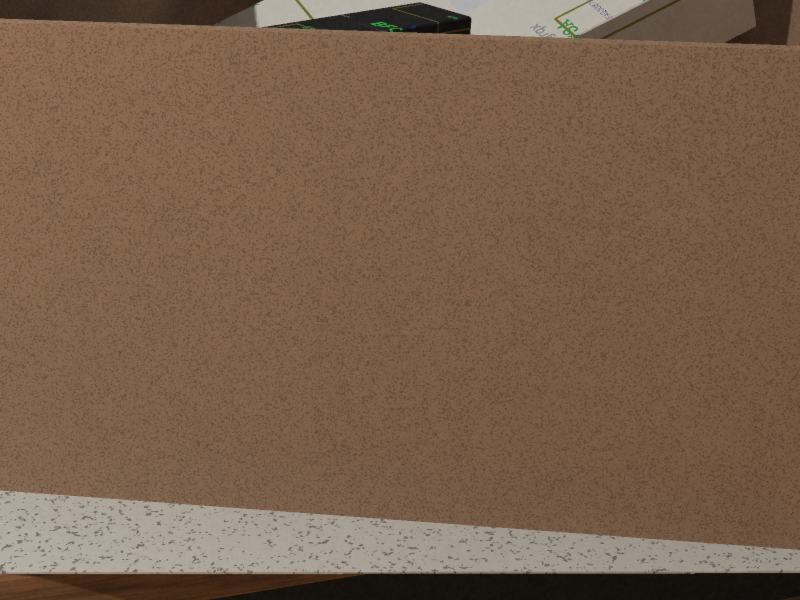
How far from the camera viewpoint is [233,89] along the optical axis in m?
0.570

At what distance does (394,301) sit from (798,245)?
166mm

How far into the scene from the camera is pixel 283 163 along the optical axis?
0.580 m

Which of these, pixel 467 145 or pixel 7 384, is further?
pixel 7 384

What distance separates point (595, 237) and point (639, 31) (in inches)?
10.82

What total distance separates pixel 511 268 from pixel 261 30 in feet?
0.457

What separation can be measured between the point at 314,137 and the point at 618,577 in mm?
1191

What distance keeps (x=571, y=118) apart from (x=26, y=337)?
25.8cm

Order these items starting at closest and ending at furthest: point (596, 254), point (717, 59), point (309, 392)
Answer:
point (717, 59) < point (596, 254) < point (309, 392)

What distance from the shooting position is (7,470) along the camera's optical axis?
657 mm

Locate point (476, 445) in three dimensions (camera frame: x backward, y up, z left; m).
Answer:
(-0.620, -0.064, -0.033)

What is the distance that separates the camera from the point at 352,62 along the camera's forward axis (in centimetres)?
55.9

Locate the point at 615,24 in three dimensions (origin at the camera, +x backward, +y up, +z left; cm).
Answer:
(-80.1, 15.5, -12.2)

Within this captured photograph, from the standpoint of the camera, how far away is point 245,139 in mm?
578

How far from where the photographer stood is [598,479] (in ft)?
2.031

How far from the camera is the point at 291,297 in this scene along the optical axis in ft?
1.979

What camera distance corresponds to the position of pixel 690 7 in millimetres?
816

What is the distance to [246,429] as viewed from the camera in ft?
2.073

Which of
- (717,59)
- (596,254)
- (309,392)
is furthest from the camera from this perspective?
(309,392)

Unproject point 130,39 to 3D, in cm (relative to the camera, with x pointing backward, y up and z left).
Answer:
(-56.7, 10.4, 10.8)

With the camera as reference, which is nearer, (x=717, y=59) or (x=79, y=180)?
(x=717, y=59)

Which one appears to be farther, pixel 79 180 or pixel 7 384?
pixel 7 384

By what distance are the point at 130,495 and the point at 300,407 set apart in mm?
96
